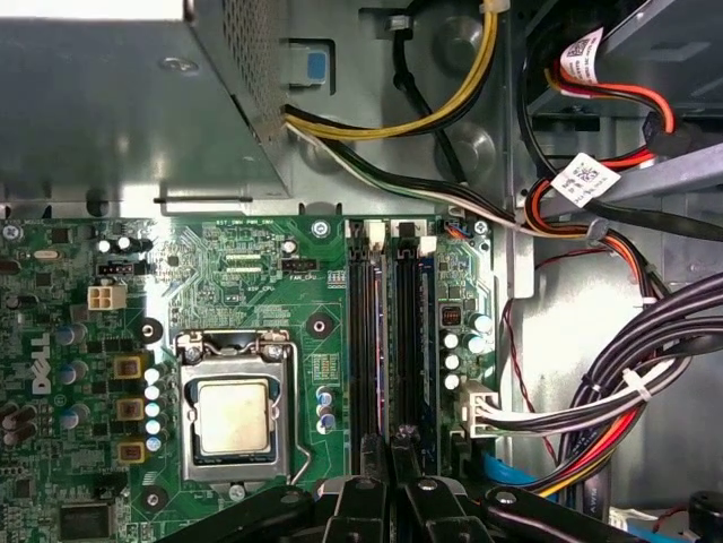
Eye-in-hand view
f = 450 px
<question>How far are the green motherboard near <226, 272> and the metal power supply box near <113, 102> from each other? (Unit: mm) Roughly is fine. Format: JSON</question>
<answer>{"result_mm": 117}</answer>
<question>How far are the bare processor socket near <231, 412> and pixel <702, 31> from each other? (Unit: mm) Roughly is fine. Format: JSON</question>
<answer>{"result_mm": 217}</answer>
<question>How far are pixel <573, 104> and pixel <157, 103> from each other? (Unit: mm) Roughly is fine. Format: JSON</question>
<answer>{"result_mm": 184}</answer>
